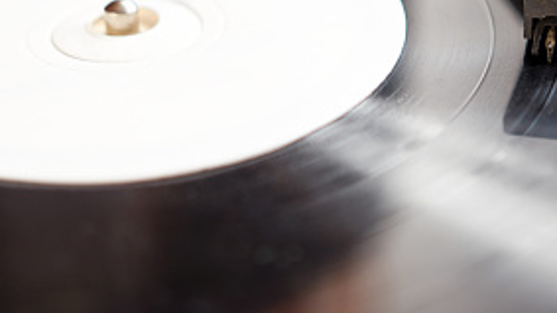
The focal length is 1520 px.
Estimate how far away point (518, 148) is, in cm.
23.4
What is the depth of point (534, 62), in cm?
25.3
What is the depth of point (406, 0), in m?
0.28
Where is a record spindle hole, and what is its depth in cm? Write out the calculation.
Pixel: (124, 18)
Opposite edges: (95, 20), (158, 16)
Apparent span = sqrt((158 - 95)^2 + (20 - 16)^2) = 63 px
Physical span: about 1.2 cm
Distance from the camera = focal length * physical span / apparent span = 1520 * 1.2 / 63 = 29.0 cm
